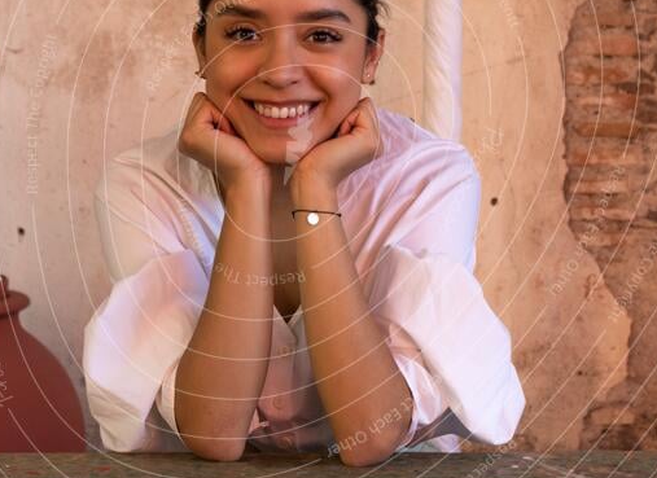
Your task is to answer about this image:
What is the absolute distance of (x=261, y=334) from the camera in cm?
92

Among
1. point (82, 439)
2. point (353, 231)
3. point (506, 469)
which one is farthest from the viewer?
point (82, 439)

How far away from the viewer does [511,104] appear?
5.45 ft

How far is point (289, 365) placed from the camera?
1010 mm

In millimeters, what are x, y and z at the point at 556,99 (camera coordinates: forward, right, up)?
(1658, 294, 180)

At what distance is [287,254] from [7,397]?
0.53 metres

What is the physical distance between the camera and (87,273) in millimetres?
1702

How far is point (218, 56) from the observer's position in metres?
0.98

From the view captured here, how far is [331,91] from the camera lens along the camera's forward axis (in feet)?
3.25

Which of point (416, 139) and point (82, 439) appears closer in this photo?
point (416, 139)

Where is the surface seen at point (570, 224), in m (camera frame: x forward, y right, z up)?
(1.70, 0.32, 0.02)

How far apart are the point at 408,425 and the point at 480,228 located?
2.68 feet

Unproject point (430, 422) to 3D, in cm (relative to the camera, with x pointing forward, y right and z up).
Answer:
(93, 7, -13)

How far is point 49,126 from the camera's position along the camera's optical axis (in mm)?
1638

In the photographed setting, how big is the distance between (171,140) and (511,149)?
2.34 feet

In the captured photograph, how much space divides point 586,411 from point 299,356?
83 centimetres

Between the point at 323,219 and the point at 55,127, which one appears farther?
the point at 55,127

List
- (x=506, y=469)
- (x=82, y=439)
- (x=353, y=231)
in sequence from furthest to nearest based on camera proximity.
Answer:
(x=82, y=439) > (x=353, y=231) > (x=506, y=469)

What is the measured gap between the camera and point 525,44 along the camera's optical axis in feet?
5.42

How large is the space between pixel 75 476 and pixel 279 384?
23 cm

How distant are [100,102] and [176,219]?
66 centimetres

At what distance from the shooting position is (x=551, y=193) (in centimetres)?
169
